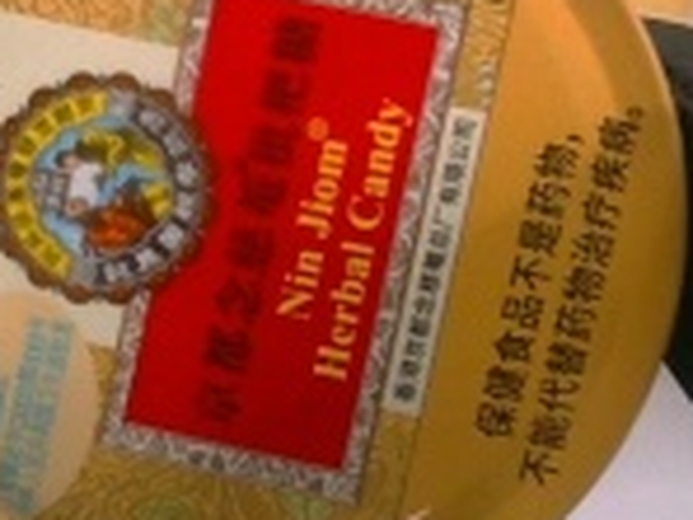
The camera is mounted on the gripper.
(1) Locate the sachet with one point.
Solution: Sachet not found.
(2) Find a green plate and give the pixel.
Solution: Not in the image.
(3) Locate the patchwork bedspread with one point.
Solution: Can't see any patchwork bedspread.
